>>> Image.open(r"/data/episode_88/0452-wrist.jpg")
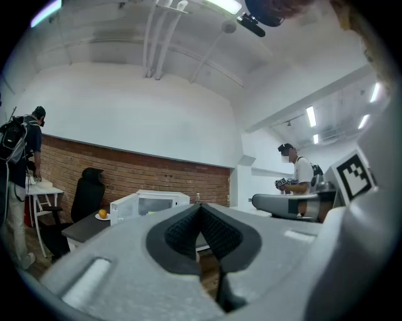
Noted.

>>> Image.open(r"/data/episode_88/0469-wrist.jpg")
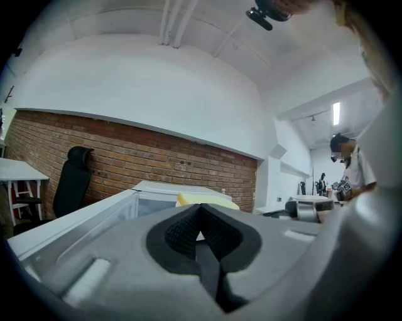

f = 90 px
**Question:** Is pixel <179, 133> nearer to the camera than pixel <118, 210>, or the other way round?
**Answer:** pixel <118, 210>

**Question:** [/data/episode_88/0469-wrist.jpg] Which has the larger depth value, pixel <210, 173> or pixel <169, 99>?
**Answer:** pixel <210, 173>

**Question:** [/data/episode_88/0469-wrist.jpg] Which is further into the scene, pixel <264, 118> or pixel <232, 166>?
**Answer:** pixel <264, 118>

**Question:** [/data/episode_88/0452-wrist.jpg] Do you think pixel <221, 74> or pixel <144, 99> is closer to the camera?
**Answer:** pixel <144, 99>

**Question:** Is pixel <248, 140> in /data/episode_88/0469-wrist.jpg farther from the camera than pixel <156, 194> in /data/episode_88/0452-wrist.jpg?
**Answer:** yes

